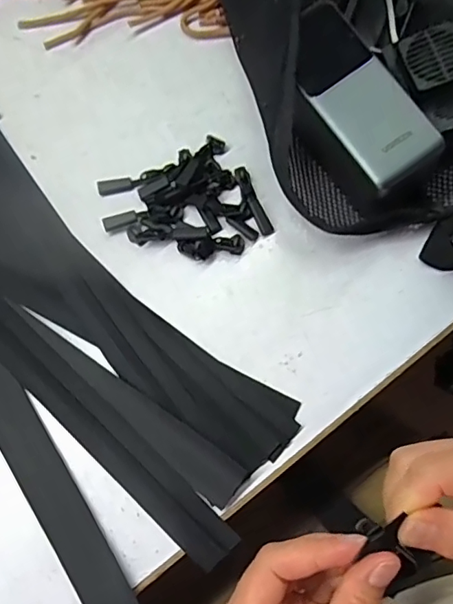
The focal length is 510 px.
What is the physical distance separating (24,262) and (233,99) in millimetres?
193

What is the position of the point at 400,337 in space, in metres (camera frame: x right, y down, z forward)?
(0.121, 0.026, 0.352)

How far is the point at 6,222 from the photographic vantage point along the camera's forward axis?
15.05 inches

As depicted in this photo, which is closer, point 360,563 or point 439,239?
point 360,563

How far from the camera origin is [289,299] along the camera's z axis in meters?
0.36

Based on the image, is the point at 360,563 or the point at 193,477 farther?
the point at 193,477

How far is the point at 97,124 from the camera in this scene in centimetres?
41.1

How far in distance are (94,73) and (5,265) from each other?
0.16 m

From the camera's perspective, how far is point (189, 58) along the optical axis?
426mm

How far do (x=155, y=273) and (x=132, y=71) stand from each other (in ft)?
0.53

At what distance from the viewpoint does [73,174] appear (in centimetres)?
39.7

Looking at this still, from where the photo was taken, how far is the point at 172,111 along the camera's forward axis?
415 mm

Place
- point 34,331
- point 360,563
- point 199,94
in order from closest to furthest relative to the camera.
1. point 360,563
2. point 34,331
3. point 199,94

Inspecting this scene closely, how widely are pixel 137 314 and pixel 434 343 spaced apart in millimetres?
206

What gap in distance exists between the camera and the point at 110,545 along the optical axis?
0.30 m

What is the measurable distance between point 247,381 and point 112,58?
0.27 metres

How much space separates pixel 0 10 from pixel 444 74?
328mm

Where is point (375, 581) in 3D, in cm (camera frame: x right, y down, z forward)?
(6.8, 12.6, 21.0)

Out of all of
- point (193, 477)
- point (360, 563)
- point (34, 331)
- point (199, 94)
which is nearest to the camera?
point (360, 563)

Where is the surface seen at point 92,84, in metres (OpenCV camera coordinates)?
(-0.097, -0.154, 0.423)

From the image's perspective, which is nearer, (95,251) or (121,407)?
(121,407)

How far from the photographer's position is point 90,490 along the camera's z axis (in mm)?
317

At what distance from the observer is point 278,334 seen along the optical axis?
13.86 inches
